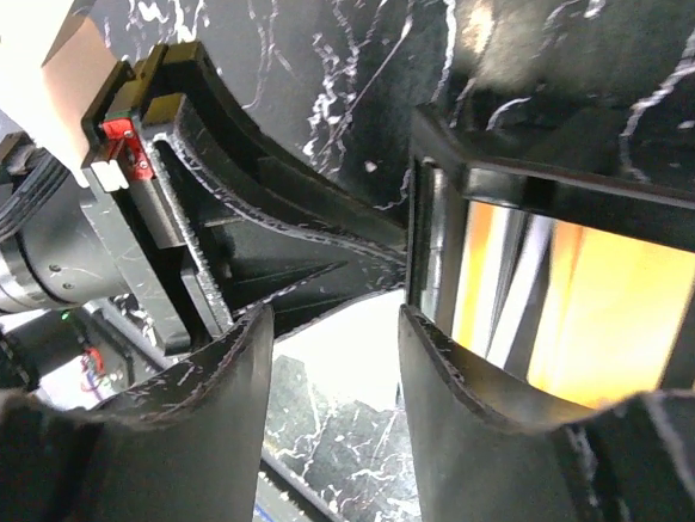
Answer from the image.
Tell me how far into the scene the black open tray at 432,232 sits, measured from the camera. ~16.0 cm.
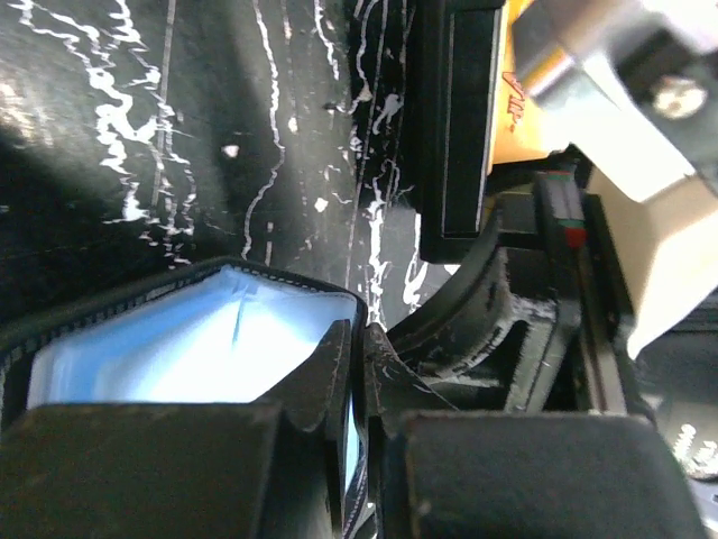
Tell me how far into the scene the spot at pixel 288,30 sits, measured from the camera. ~14.6 cm.
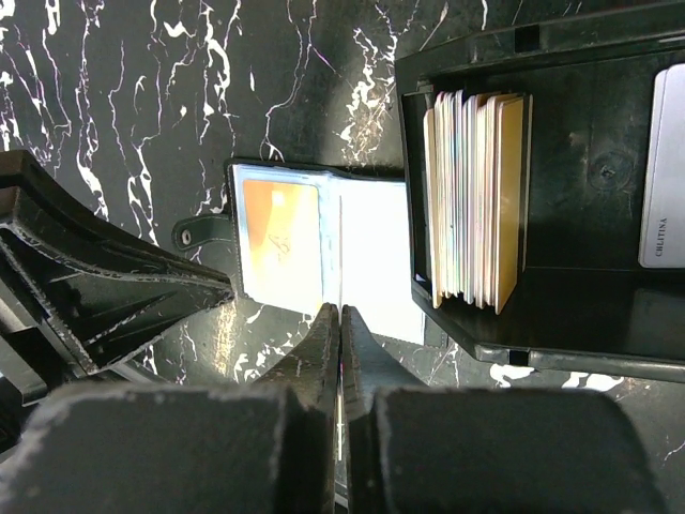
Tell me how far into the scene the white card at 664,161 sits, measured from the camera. ~17.6 cm.
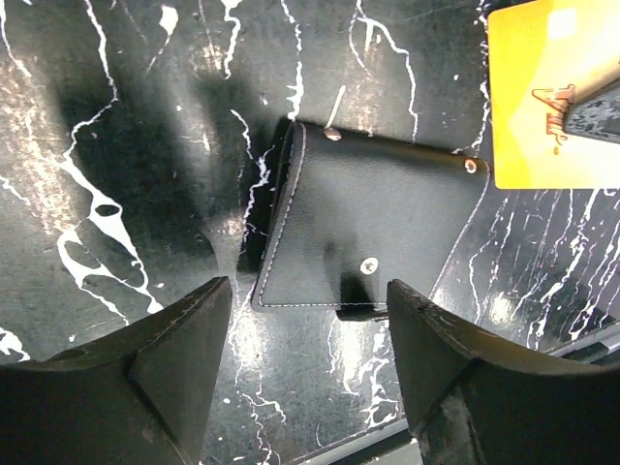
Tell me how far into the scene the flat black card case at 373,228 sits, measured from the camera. ~16.4 cm.
